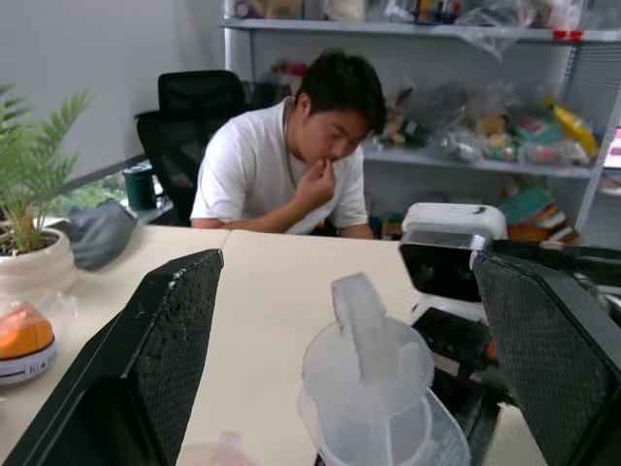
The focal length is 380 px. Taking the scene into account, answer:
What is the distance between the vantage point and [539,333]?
0.073m

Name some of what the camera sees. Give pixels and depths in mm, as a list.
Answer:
- person (291, 165): 983 mm

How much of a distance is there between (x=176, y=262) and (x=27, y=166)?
44.9 centimetres

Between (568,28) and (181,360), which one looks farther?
(568,28)

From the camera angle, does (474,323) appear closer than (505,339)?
No

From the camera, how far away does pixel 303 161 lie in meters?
0.976

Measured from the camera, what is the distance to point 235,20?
1.470m

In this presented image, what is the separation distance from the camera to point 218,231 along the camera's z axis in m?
0.731

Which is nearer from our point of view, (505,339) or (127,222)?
(505,339)

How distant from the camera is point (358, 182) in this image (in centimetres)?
113.4

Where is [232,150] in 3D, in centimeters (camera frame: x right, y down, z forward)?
(-18.8, -19.7, 90.8)

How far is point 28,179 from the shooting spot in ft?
1.402

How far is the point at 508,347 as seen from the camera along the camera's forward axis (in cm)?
8.5

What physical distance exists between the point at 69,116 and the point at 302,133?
1.859 feet

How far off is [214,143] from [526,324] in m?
0.918

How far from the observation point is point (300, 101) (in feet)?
3.017

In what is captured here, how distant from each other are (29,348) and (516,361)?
413mm

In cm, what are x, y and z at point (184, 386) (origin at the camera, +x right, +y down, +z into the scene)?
(-2.5, 3.0, 7.6)
